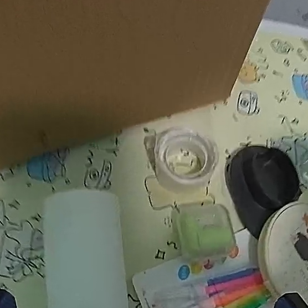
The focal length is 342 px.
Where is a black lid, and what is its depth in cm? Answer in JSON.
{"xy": [259, 179], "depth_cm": 20.7}
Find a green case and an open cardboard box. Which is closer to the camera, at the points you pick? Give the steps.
Green case: pixel (202, 232), depth ≈ 19.5 cm
Open cardboard box: pixel (52, 33), depth ≈ 13.7 cm
Comparison: 13.7 < 19.5
Closer to the camera: open cardboard box
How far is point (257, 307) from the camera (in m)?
0.18
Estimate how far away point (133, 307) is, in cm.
18.2
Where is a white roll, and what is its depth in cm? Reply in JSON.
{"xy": [87, 282], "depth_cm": 17.4}
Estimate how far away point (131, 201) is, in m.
0.20
